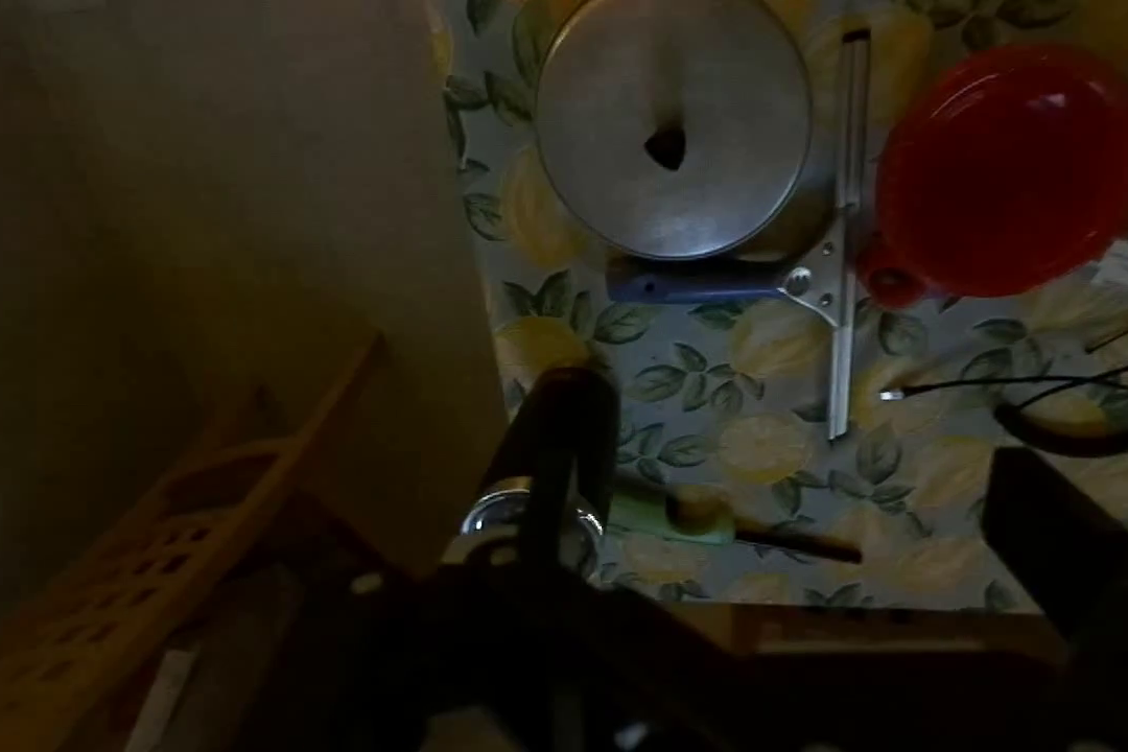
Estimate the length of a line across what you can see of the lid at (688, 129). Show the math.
True size ~ 15.3 cm
Endpoints: (537, 129), (809, 129)
Apparent size = 809 - 537 = 272 px
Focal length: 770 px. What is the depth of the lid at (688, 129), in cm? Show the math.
Depth = focal length * true size / apparent size = 770 * 15.3 / 272 = 43.3 cm
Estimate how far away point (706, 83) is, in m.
0.412
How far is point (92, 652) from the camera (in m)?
0.950
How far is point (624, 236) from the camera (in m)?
0.469
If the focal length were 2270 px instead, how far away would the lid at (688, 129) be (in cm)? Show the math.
Depth = focal length * true size / apparent size = 2270 * 15.3 / 272 = 127.7 cm
